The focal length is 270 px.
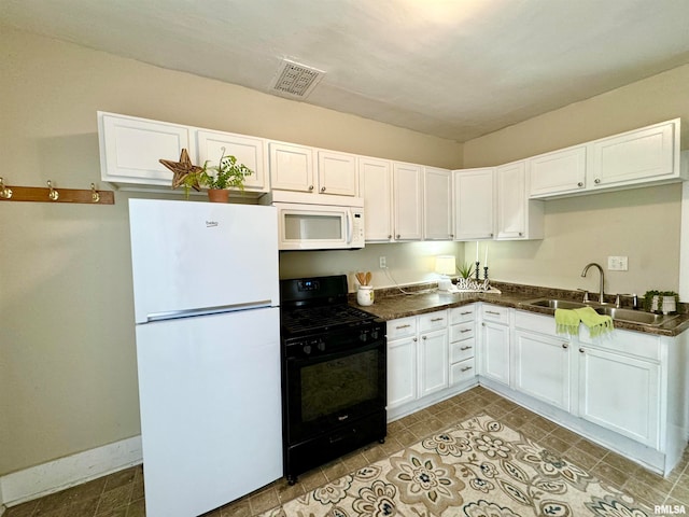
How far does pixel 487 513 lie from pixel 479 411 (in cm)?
103

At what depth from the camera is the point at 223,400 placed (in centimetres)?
155

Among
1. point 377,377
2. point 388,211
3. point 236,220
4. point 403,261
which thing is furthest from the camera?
point 403,261

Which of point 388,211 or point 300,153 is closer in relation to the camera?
point 300,153

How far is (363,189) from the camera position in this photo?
2482 mm

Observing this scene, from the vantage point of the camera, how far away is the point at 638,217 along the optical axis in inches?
88.2

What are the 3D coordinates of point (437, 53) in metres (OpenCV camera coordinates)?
(0.64, -1.41, 1.86)

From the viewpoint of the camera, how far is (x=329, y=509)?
156cm

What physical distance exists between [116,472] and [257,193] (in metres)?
2.21

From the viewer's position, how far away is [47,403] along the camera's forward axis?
175 cm

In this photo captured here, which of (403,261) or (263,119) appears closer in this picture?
(263,119)

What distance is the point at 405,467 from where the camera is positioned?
1.85 m

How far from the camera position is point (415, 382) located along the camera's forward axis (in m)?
2.40

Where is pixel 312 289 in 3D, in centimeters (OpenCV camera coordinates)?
(-28, 27, 239)

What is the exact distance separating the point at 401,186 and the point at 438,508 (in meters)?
2.43

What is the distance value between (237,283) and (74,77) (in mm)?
1754

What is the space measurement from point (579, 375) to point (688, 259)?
1.16 metres

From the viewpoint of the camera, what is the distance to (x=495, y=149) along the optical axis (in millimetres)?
3270

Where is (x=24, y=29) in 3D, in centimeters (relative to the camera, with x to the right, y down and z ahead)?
(-193, -138, 164)

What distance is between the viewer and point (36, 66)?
168 centimetres

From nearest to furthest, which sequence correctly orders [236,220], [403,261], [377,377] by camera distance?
1. [236,220]
2. [377,377]
3. [403,261]

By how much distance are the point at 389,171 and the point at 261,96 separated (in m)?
1.31
